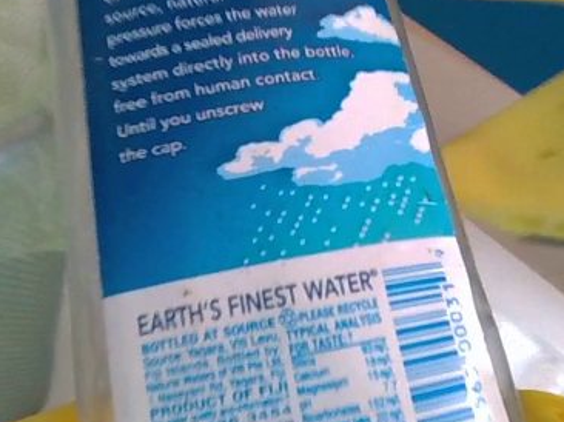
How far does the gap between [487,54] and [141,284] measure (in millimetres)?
638

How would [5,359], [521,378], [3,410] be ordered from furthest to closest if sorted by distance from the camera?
1. [521,378]
2. [3,410]
3. [5,359]

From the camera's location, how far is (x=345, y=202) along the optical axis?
7.0 cm

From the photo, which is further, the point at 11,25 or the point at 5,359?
the point at 11,25

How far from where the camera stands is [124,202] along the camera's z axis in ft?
0.231

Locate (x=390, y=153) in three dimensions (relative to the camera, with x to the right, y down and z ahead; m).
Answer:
(0.013, -0.007, 0.072)

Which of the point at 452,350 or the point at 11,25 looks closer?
the point at 452,350

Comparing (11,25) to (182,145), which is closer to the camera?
(182,145)

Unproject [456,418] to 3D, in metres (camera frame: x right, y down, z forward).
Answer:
(0.019, 0.022, 0.064)

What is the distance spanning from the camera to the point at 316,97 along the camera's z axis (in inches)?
2.90

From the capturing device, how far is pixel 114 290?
0.068 meters

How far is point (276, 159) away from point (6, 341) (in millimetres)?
240

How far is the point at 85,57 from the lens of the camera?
0.251 ft

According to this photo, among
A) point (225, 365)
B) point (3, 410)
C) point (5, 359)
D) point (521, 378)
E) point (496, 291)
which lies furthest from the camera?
point (496, 291)

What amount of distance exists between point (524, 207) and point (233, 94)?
11.6 cm

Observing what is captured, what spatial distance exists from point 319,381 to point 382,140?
2.9 cm

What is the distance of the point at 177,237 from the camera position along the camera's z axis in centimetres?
6.8

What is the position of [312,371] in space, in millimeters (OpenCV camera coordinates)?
(3, 17, 64)

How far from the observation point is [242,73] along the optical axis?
7.3 cm

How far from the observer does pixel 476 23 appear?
0.629 meters

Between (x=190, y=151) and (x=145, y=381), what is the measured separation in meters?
0.026

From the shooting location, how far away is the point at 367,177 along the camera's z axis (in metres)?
0.071
